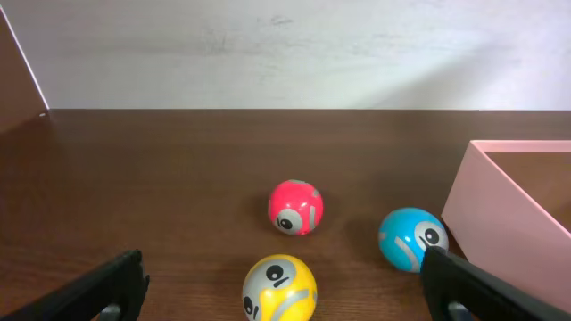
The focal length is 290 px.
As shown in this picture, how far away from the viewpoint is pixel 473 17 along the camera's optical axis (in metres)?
0.512

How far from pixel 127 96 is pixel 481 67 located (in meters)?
0.727

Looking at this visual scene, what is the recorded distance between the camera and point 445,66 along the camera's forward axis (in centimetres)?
55.9

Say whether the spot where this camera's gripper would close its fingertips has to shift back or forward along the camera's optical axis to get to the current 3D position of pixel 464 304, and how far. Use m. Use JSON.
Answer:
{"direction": "back", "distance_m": 0.021}

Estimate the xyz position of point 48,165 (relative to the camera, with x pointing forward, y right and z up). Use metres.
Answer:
(0.444, -0.370, -0.007)

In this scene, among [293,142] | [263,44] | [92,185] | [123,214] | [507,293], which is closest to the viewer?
[507,293]

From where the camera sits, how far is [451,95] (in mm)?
590

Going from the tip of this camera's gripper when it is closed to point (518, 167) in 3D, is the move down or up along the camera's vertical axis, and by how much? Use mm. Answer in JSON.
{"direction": "up", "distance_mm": 27}

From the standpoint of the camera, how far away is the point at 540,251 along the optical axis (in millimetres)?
194

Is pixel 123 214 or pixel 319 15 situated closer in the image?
pixel 123 214

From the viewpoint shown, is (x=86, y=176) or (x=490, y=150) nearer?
(x=490, y=150)

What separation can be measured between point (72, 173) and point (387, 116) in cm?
55.6

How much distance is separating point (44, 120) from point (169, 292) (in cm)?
54.5

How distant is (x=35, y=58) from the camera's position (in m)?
0.585

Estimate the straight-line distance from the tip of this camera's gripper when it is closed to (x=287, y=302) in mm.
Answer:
122

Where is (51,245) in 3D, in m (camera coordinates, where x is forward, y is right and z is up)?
(0.310, -0.255, -0.092)

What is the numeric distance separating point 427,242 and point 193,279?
0.704ft

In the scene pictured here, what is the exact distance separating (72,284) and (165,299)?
0.218 meters

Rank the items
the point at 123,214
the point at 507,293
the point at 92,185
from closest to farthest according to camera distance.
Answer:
1. the point at 507,293
2. the point at 123,214
3. the point at 92,185

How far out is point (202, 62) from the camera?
57.6cm

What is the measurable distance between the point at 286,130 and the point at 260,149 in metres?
0.079

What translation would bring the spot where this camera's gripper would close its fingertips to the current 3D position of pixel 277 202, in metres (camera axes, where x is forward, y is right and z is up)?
(0.200, -0.009, -0.009)

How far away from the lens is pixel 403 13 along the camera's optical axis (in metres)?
0.515

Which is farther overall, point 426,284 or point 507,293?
point 426,284

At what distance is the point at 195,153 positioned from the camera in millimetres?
471

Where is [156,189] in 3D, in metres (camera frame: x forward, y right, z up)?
(0.392, -0.177, -0.038)

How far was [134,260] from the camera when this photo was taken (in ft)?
0.291
